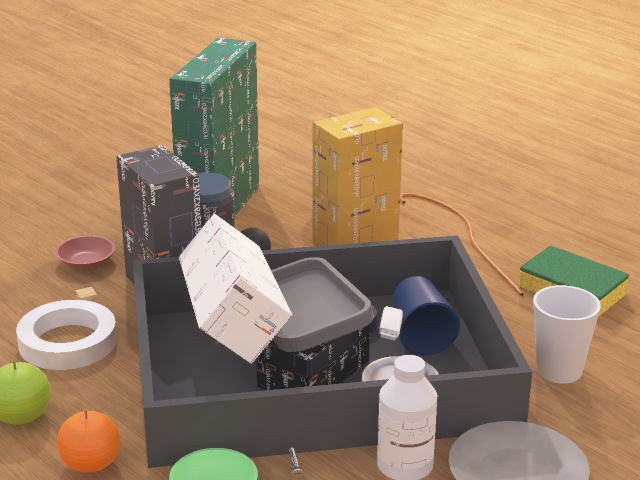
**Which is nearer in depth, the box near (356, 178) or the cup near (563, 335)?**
the cup

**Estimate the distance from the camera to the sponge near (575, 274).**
1.58m

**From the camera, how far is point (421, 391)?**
1.24m

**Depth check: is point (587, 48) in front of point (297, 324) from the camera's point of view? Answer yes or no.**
no

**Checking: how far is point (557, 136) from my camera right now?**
2.02m

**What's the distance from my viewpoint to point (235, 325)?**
1.29m

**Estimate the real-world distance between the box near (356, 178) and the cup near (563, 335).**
0.37m

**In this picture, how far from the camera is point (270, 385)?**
1.40m

